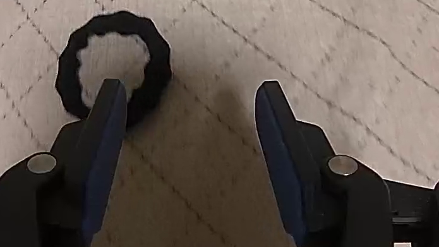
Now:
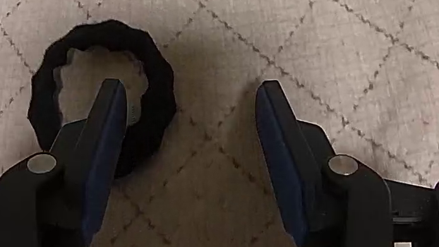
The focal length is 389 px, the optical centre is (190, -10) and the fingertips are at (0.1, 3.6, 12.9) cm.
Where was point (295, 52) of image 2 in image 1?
[267, 32]
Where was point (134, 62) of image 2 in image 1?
[140, 43]
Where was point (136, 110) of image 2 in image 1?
[139, 79]
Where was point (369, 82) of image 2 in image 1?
[325, 55]
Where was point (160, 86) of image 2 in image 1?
[159, 61]
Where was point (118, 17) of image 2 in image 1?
[128, 8]
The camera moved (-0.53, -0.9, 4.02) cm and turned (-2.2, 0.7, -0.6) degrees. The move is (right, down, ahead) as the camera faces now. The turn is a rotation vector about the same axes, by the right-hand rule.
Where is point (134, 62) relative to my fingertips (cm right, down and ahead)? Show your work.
Match in image 1: (140, 43)
Lens distortion: small
With the camera's turn undone = (140, 43) rotated by (2.2, -0.7, 0.6) degrees = (135, 27)
Shift in y = 27 - 62 = -35 px
Pixels from centre = 27 - (-10) = 37 px
Depth = (focal length * move down - pixels from centre * move ahead) / shift = (389 * (-0.9) - 37 * 4.02) / (-35) = (-350.1 - 148.74) / (-35) = -498.84 / (-35) = 14.3 cm
Right of the camera = (x - centre x) * depth / focal length = (134 - 190) * 14.3 / 389 = -2.1 cm
Down from the camera = (y - centre y) * depth / focal length = (62 - (-10)) * 14.3 / 389 = 2.6 cm
From the fingertips = (right, down, depth) - fingertips = (-2.1, 2.6, 14.3) - (0.1, 3.6, 12.9) = (-2.2, -1.0, 1.4) cm
Between the fingers? no
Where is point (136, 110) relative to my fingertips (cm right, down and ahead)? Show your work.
Match in image 1: (139, 79)
Lens distortion: small
With the camera's turn undone = (139, 79) rotated by (2.2, -0.7, 0.6) degrees = (134, 63)
Shift in y = 63 - 110 = -47 px
Pixels from centre = 63 - (-10) = 73 px
Depth = (focal length * move down - pixels from centre * move ahead) / shift = (389 * (-0.9) - 73 * 4.02) / (-47) = (-350.1 - 293.46) / (-47) = -643.56 / (-47) = 13.7 cm
Right of the camera: about -2.0 cm
Down from the camera: about 4.4 cm
From the fingertips = (right, down, depth) - fingertips = (-2.0, 4.4, 13.7) - (0.1, 3.6, 12.9) = (-2.1, 0.8, 0.8) cm
Between the fingers? maybe
